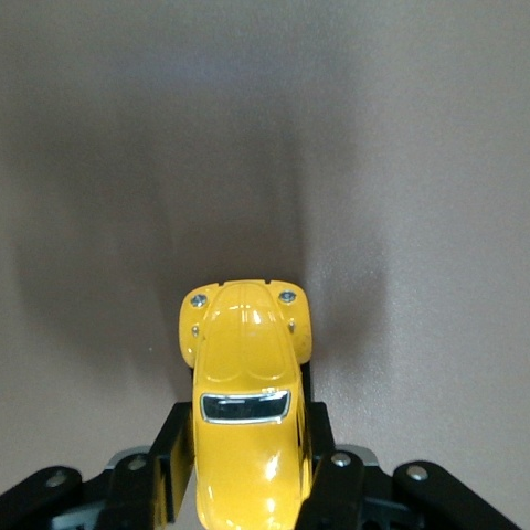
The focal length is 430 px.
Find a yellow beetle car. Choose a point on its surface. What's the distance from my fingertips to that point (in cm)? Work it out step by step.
Where the fingertips would meet: pixel (250, 422), depth: about 16.4 cm
Yellow beetle car: pixel (245, 330), depth: about 13.7 cm
Ahead = object depth - fingertip depth = 13.7 - 16.4 = -2.7 cm
Right of the fingertips: about 0.0 cm
Down from the fingertips: about -3.9 cm
Distance = sqrt(ahead^2 + right^2 + down^2) = sqrt((-2.7)^2 + 0.0^2 + (-3.9)^2) = 4.7 cm
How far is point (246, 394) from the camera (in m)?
0.131
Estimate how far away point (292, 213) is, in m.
0.151
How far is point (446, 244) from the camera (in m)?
0.153
